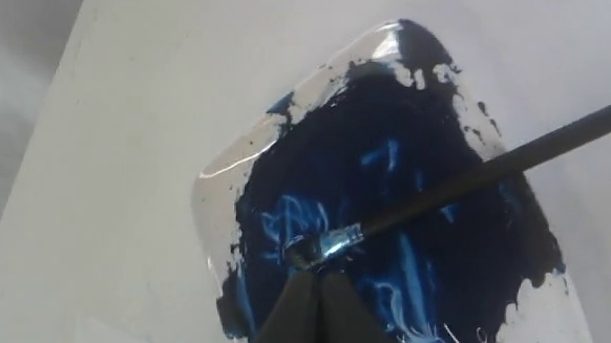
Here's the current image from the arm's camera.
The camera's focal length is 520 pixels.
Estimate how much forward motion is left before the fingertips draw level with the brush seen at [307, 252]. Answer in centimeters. ~20.8 cm
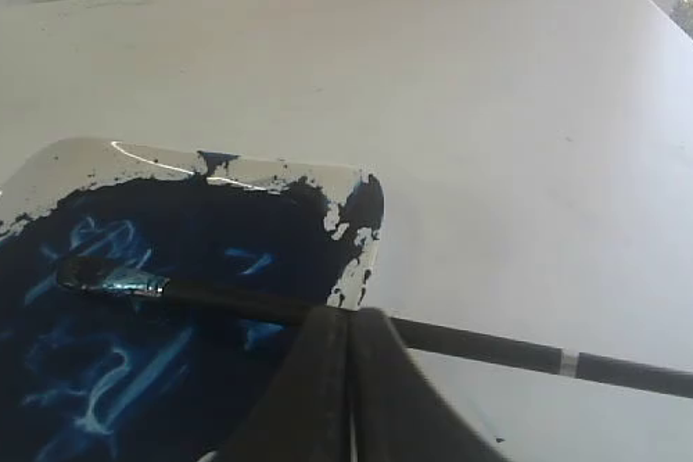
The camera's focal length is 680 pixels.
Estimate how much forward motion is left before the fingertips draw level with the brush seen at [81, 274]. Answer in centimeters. ~22.3 cm
